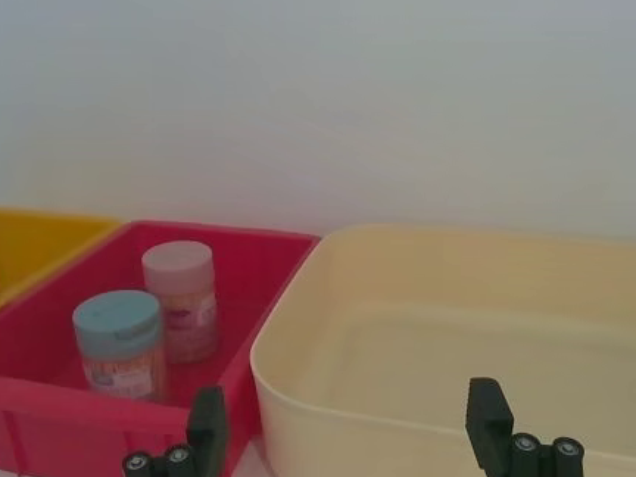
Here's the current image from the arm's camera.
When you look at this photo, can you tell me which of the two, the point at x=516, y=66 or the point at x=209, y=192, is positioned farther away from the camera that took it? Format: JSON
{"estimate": "point at x=209, y=192"}
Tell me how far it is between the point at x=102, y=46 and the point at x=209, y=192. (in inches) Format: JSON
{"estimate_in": 6.1}
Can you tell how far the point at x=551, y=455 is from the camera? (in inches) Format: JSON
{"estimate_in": 5.5}
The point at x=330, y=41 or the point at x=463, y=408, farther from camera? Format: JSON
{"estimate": "point at x=330, y=41"}
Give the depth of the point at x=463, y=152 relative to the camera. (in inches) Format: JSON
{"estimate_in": 19.0}
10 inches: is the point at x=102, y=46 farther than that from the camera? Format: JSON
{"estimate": true}
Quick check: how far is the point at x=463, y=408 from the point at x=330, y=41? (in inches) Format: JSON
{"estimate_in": 11.8}
